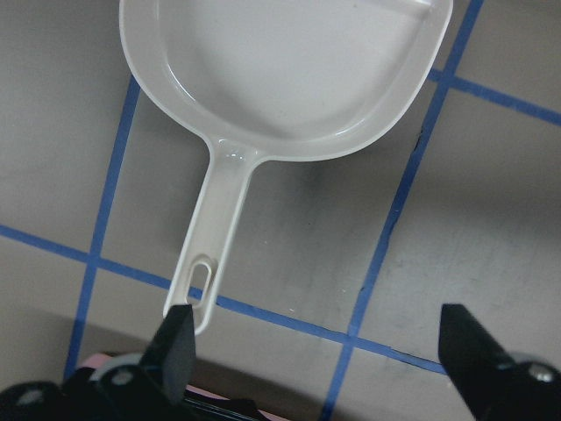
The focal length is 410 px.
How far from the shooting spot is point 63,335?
371 mm

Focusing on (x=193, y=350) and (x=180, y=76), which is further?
(x=180, y=76)

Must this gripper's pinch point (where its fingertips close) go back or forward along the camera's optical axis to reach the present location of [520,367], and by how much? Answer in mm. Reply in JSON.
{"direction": "back", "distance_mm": 59}

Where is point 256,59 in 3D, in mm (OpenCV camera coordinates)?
(-25, -119, 325)

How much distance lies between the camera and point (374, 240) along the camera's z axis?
0.353m

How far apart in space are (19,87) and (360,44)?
279 millimetres

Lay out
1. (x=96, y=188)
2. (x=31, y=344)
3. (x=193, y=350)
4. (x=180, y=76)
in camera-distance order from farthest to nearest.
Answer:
(x=31, y=344)
(x=96, y=188)
(x=180, y=76)
(x=193, y=350)

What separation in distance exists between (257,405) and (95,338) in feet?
0.526

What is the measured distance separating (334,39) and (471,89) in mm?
118

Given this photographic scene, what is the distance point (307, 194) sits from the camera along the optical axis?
1.138 feet

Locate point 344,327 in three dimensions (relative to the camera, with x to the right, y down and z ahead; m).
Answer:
(0.051, 0.106, 0.367)

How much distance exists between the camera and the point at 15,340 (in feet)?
1.223

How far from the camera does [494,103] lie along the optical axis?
0.333 meters

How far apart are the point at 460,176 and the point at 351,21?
15.4 centimetres

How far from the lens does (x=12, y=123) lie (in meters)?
0.339

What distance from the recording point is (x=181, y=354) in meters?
0.127

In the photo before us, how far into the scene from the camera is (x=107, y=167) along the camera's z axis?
0.345 metres

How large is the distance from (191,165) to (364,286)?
18.2 centimetres

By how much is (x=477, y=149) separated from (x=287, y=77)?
16.7 centimetres

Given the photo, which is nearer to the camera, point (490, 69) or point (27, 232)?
point (490, 69)

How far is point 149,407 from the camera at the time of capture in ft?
0.265

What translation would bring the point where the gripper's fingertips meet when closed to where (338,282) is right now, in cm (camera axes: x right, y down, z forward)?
(3.3, 2.6, 20.1)

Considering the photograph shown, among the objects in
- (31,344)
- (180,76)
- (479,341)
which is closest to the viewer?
(479,341)

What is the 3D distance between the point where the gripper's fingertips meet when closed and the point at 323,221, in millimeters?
195

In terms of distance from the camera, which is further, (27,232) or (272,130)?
(27,232)

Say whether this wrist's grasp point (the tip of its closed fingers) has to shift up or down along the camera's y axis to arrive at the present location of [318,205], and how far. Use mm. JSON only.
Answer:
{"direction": "up", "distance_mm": 42}

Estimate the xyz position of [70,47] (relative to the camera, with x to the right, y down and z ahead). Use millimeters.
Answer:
(-175, -130, 329)
